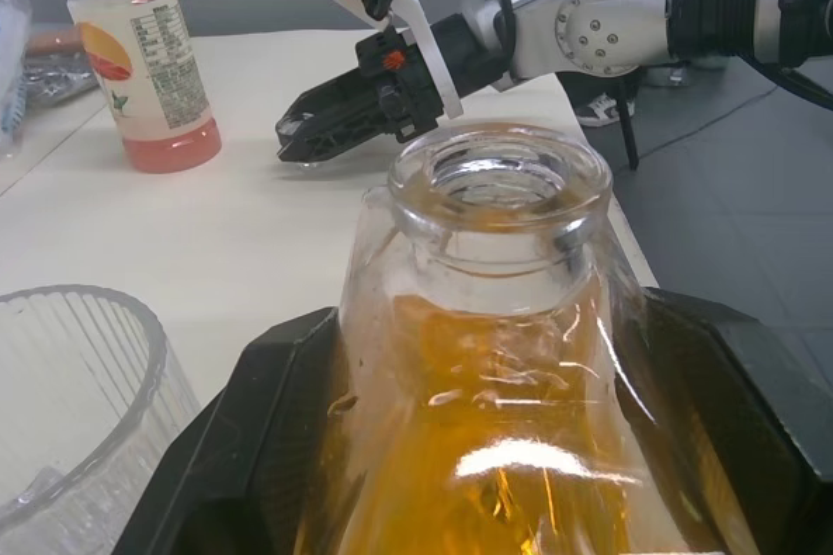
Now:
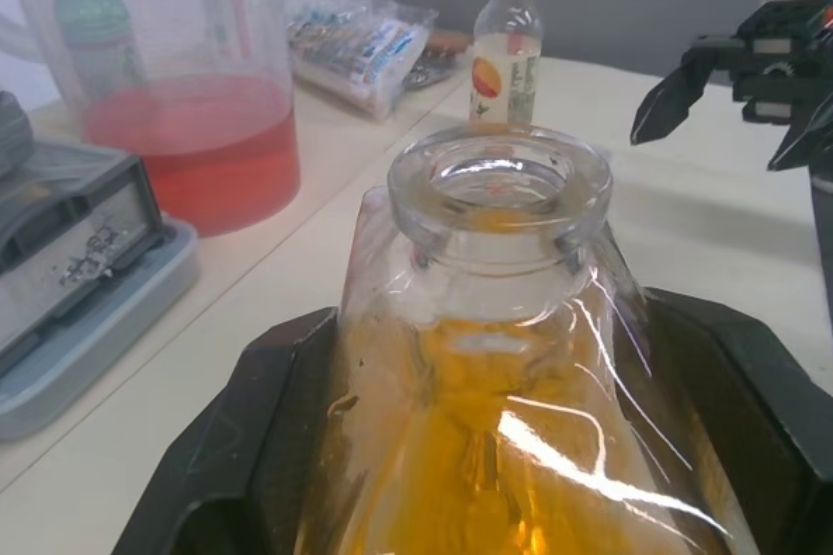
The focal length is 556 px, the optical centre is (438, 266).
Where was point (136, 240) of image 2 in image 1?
out of view
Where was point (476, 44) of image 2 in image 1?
[74, 6]
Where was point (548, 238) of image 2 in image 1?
moved
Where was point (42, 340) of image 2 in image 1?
out of view
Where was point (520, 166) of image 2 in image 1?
moved
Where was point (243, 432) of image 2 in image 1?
on the gripper
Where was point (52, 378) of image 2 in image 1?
out of view
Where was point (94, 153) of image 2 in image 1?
out of view
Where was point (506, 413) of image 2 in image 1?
moved
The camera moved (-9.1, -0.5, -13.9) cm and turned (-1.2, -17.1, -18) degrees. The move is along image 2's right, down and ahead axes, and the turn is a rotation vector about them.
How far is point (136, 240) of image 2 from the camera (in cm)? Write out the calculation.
Match in image 1: out of view, so can't triangulate
Estimated depth ≈ 36.0 cm
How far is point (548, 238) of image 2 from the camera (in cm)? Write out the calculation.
Match in image 1: it moved, so can't triangulate
Estimated depth ≈ 8.3 cm
